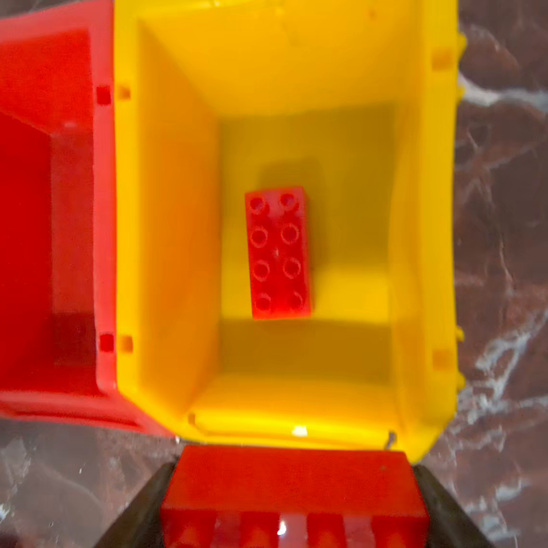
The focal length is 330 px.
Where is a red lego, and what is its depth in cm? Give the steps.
Pixel: (276, 208)
Opposite edges: (248, 255), (307, 251)
Span in the image = √((307 - 248)² + (255 - 251)²) = 59 px
Physical span ≈ 3.1 cm
Depth = focal length · physical span / span in the image = 330 · 3.1 / 59 = 17.3 cm
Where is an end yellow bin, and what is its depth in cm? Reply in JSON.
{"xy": [308, 93], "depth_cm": 16.6}
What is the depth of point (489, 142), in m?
0.170
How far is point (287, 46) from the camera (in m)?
0.132
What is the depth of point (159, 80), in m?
0.133
